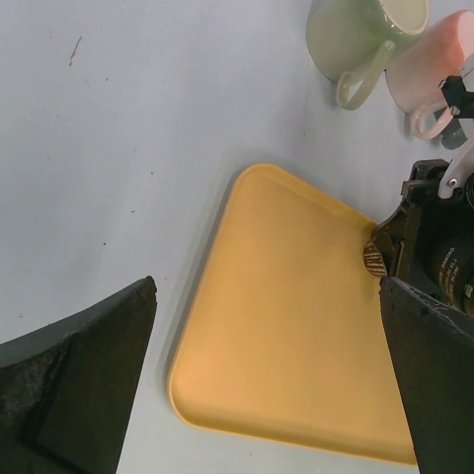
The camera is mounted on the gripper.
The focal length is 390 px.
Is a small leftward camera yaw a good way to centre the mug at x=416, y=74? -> No.
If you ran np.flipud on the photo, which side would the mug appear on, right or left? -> Right.
